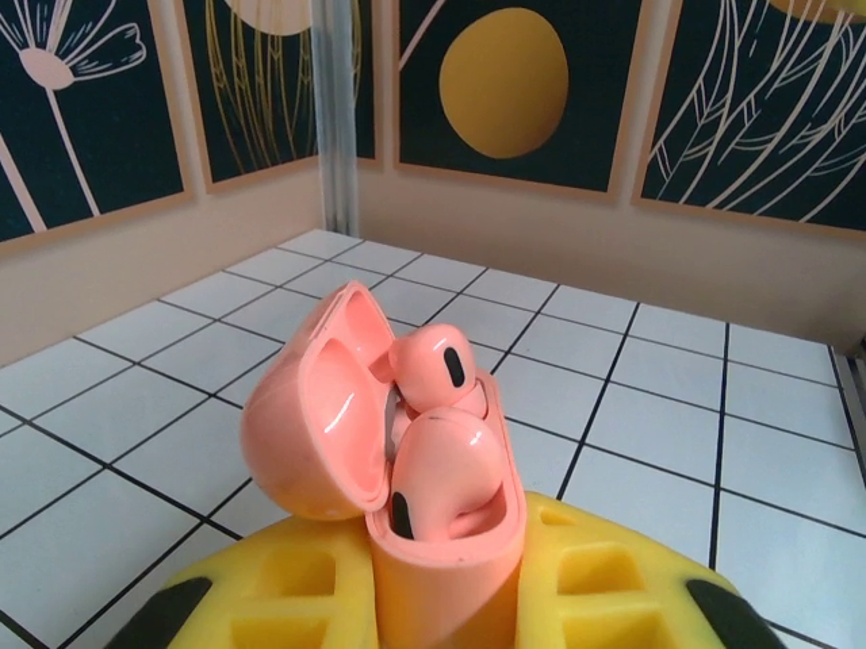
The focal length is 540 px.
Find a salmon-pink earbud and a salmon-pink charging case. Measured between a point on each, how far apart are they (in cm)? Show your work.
Salmon-pink earbud: pixel (449, 465), depth ≈ 7.1 cm
Salmon-pink charging case: pixel (314, 422), depth ≈ 6.2 cm
Gap across the image ≈ 1.8 cm
Depth gap = 7.1 − 6.2 = 0.9 cm
Total distance = √(gap across the image² + depth gap²) = √(1.8² + 0.9²) = 2.0 cm
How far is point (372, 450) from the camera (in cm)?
7.4
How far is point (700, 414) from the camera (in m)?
0.465
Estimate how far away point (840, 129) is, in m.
0.550
